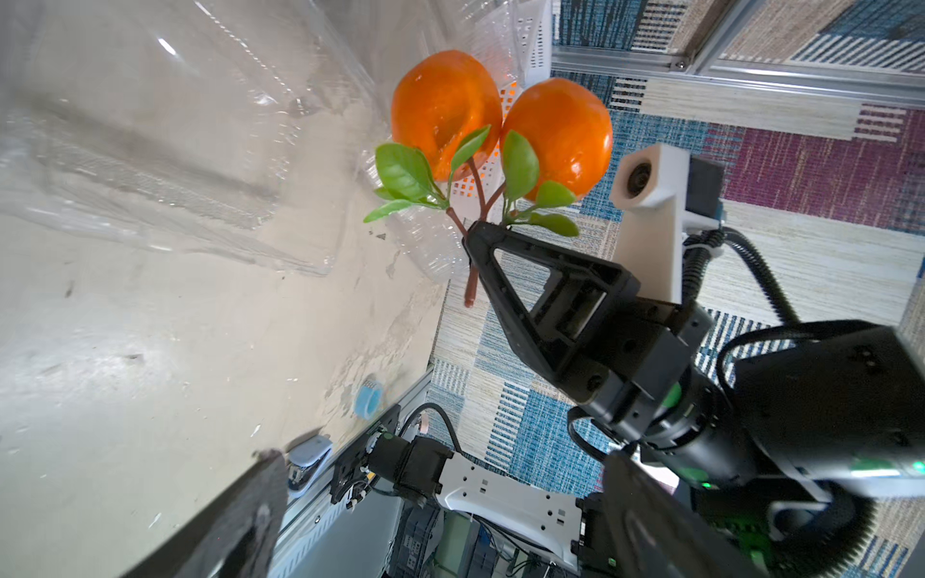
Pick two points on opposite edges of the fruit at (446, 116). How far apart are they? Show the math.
Real size ≈ 5.8 cm
Endpoints: (417, 148), (488, 72)
Size in the image = √((488 − 417)² + (148 − 72)²) = 104 px
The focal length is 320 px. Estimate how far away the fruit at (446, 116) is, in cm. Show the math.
Depth = focal length × real size ÷ size in the image = 320 × 5.8 ÷ 104 = 17.8 cm
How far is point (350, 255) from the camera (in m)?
0.355
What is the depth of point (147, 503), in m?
0.214
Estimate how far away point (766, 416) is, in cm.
17.1
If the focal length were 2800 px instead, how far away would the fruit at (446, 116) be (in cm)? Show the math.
Depth = focal length × real size ÷ size in the image = 2800 × 5.8 ÷ 104 = 156.2 cm
